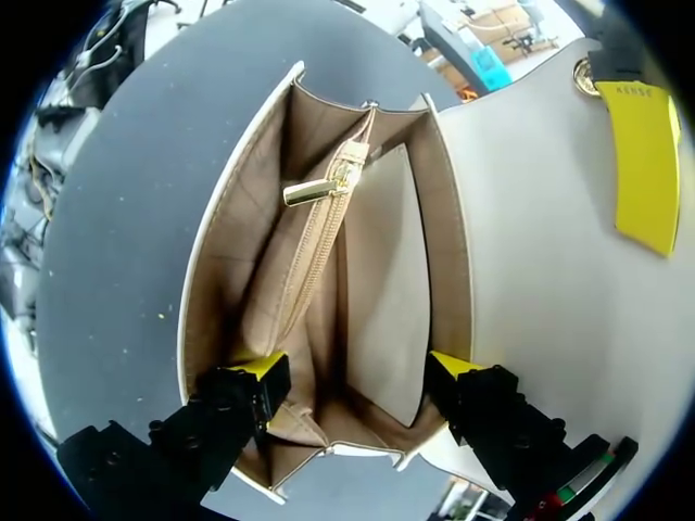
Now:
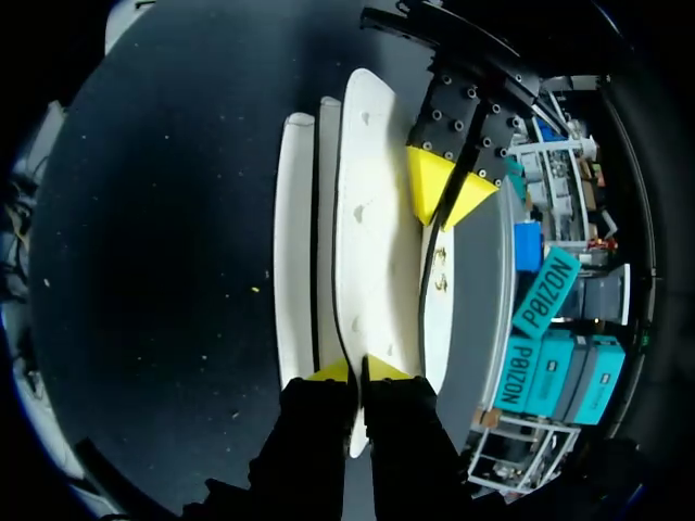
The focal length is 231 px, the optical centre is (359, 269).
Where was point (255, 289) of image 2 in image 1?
[161, 316]
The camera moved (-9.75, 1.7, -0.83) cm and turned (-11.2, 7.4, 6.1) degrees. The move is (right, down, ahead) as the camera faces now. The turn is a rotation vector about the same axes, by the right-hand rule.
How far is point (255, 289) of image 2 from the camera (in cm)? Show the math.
In image 1: (161, 316)
Lens distortion: too large to triangulate
Depth ≈ 11.2 cm
